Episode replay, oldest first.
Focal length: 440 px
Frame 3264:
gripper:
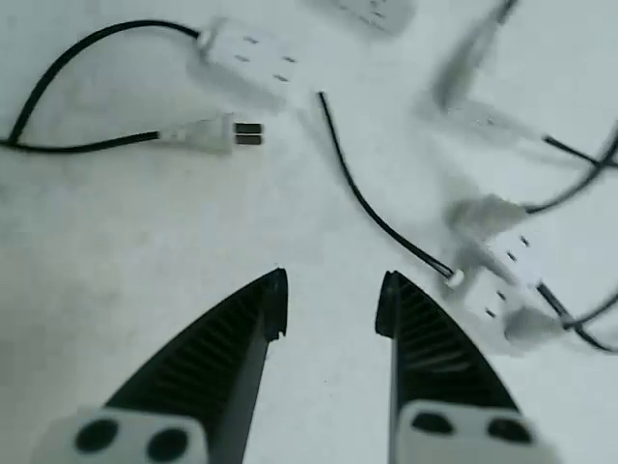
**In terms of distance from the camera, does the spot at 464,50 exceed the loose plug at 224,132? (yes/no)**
Yes

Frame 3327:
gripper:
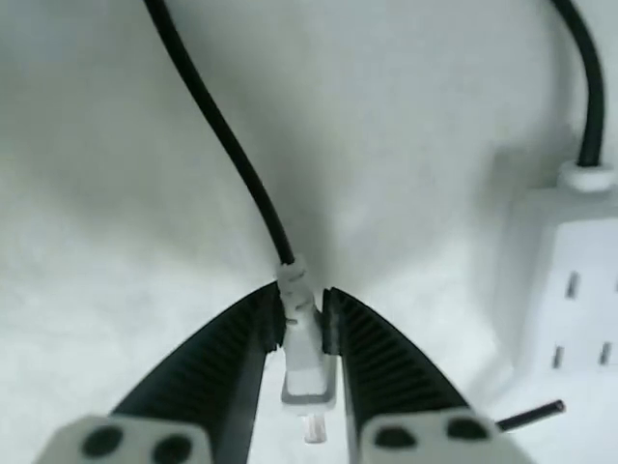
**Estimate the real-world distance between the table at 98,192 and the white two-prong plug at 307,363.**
Approx. 76 millimeters

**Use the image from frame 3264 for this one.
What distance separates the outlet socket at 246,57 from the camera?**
Approx. 232 millimeters

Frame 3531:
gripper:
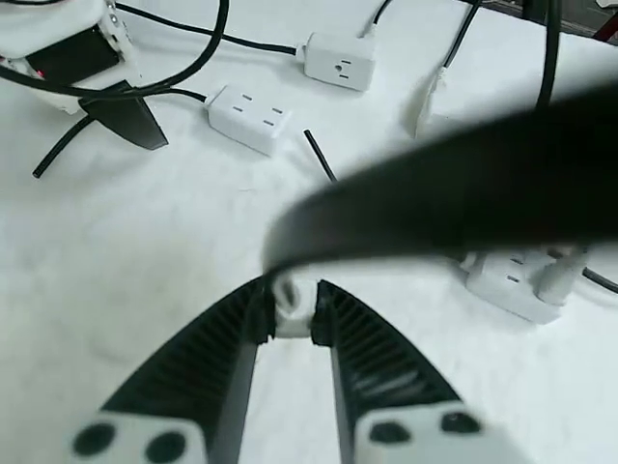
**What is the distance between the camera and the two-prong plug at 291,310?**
Approx. 125 millimeters

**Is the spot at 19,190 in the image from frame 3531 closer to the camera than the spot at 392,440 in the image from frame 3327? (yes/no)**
No

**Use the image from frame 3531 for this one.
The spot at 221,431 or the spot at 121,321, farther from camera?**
The spot at 121,321

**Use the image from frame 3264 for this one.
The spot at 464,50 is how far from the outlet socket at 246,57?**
Approx. 140 millimeters

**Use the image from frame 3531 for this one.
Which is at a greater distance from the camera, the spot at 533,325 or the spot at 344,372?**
The spot at 533,325

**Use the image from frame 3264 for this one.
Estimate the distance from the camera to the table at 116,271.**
Approx. 231 millimeters

